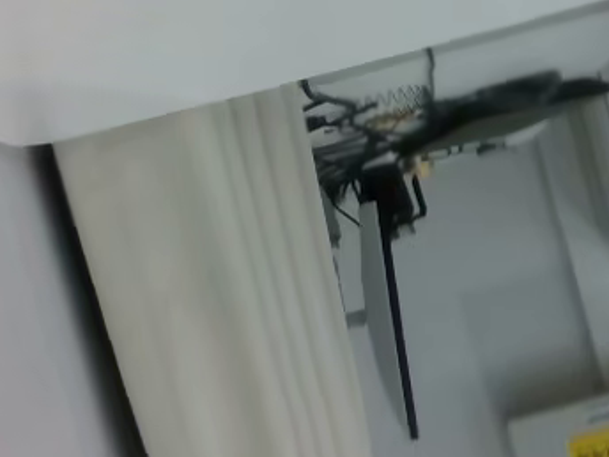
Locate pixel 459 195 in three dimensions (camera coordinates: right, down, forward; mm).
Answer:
(459, -97, 3165)

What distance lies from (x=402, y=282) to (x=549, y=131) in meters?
0.623

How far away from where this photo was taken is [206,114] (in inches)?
29.66

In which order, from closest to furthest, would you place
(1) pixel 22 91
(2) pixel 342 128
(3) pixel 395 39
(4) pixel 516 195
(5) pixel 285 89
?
(1) pixel 22 91 → (3) pixel 395 39 → (5) pixel 285 89 → (2) pixel 342 128 → (4) pixel 516 195

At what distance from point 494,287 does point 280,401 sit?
2.455 m

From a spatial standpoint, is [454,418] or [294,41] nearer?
[294,41]

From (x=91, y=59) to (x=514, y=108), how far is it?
1155mm

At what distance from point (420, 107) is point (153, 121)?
0.857m

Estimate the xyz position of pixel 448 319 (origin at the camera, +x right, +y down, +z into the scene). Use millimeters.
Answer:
(429, 272, 3186)

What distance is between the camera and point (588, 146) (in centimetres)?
296.2

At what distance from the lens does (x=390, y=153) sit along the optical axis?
1985 millimetres

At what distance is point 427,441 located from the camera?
126.16 inches

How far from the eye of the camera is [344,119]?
4.870ft

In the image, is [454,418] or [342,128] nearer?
[342,128]

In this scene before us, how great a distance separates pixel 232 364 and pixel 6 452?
202 mm

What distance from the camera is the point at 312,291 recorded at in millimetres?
810

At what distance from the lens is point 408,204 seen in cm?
225.4

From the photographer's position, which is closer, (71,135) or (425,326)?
(71,135)

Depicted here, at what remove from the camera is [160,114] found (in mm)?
733

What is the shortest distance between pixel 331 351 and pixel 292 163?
14.6 centimetres

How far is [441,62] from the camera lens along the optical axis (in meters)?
1.261

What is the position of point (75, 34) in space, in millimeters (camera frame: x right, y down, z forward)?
(-107, -91, 513)

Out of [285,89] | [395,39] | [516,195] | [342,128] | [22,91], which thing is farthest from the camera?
[516,195]
